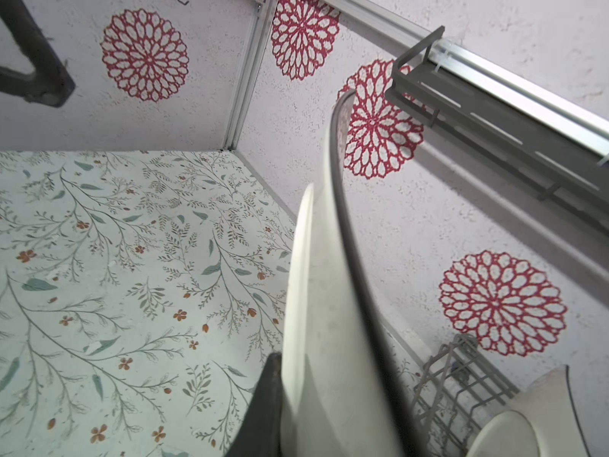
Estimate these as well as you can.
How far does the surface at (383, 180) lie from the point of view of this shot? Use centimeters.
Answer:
The distance from the camera to the surface at (383, 180) is 52.5 centimetres.
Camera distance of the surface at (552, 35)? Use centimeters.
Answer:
From where the picture was taken, the surface at (552, 35) is about 33.2 centimetres away.
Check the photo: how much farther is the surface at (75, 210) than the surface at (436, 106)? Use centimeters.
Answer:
Along the optical axis, the surface at (75, 210) is offset behind the surface at (436, 106) by 8.1 centimetres.
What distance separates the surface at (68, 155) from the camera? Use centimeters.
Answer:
Along the camera's viewing axis, the surface at (68, 155) is 47.6 centimetres out.
